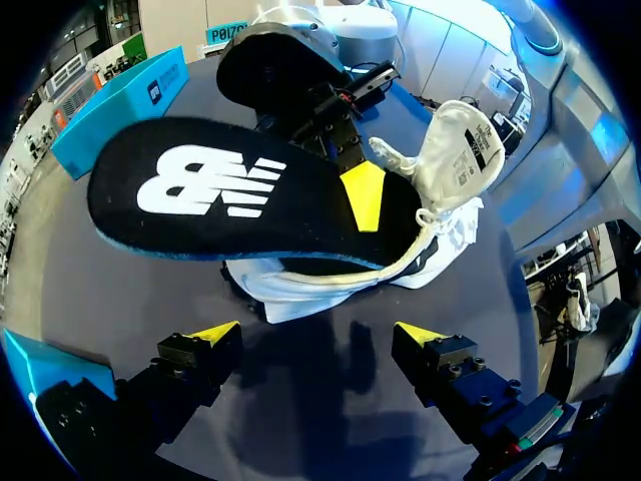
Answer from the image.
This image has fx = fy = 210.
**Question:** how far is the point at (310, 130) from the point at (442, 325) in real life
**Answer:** 9.3 inches.

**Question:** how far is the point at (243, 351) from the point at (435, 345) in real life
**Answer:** 6.7 inches.

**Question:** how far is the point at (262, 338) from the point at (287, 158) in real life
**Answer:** 6.3 inches.

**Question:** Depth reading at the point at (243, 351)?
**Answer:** 6.9 inches.

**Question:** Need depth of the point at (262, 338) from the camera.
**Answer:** 7.2 inches.

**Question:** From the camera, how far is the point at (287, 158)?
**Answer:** 3.6 inches.

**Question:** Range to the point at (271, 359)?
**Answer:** 6.9 inches.

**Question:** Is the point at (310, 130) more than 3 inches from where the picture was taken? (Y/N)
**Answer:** Y.

